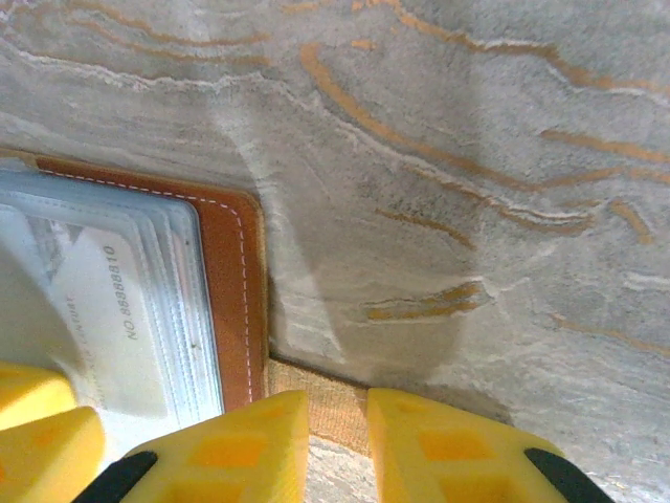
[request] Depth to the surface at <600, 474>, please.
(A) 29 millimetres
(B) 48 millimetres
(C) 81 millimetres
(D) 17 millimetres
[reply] C
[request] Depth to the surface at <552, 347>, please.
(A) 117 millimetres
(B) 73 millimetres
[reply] B
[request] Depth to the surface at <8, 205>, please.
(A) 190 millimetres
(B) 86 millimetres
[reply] B
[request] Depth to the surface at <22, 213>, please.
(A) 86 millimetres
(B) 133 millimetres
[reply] A
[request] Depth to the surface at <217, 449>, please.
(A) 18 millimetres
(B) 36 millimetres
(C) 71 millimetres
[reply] C
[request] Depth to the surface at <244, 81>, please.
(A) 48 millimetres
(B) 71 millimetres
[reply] B
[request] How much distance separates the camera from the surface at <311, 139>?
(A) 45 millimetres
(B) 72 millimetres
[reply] B
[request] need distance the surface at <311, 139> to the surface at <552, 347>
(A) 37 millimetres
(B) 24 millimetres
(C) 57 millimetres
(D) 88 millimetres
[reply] C
